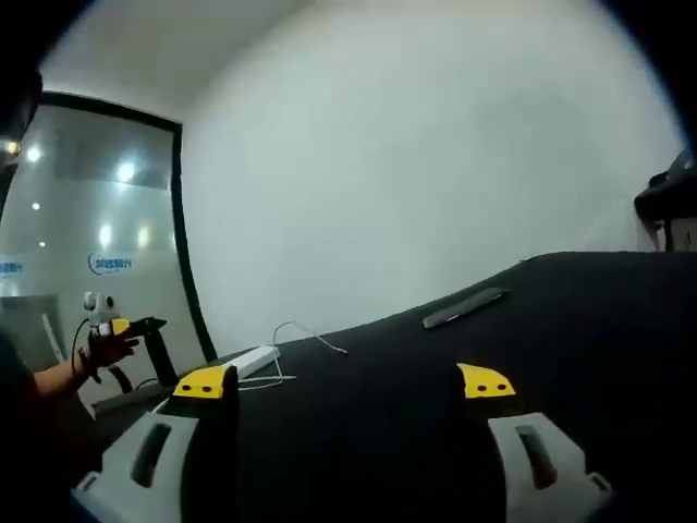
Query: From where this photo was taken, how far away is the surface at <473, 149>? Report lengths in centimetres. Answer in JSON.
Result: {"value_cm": 52.0}
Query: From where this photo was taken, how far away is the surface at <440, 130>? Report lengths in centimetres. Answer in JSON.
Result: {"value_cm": 55.2}
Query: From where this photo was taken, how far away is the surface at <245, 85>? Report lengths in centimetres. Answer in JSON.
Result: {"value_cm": 86.1}
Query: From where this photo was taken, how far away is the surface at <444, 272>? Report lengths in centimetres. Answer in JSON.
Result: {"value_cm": 57.3}
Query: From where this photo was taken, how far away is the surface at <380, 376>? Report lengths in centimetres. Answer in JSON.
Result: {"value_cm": 24.5}
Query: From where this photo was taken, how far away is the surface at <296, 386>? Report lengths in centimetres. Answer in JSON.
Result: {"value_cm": 30.6}
